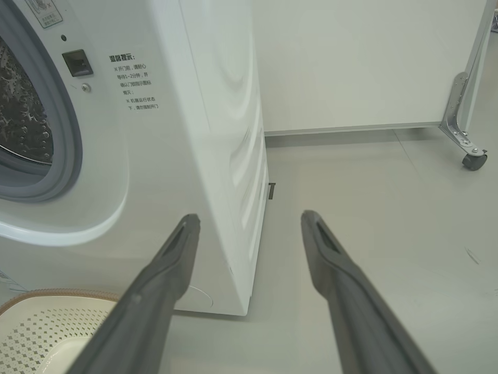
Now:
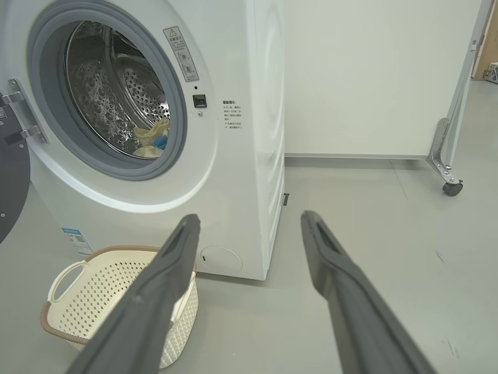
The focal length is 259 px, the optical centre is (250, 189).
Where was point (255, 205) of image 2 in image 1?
[212, 229]
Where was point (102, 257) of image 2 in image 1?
[19, 307]
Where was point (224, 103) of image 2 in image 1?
[113, 61]
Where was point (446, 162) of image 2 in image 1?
[462, 127]
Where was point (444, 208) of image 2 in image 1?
[465, 187]
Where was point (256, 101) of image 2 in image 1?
[177, 52]
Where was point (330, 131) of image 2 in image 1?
[320, 100]
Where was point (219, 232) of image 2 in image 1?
hidden
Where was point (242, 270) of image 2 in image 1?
[214, 305]
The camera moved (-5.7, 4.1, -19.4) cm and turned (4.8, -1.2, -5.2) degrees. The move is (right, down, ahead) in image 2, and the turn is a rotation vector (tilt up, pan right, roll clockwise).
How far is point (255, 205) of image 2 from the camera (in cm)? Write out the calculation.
Same point in image 1: (212, 229)
Lens distortion: small
With the camera's turn undone = (212, 229) rotated by (-4.8, 1.2, 5.2) degrees = (212, 248)
Disparity in x = 212 - 255 = -43 px
Pixels from centre = 212 - 250 = -38 px
Depth = (focal length * move right - pixels from centre * move ahead) / disparity = (259 * (-5.7) - (-38) * (-19.4)) / (-43) = (-1476.3 - 737.2) / (-43) = -2213.5 / (-43) = 51.5 cm
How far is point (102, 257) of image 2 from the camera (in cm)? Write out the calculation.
Same point in image 1: (19, 307)
Lens distortion: too large to triangulate
Depth by eye ≈ 63.1 cm
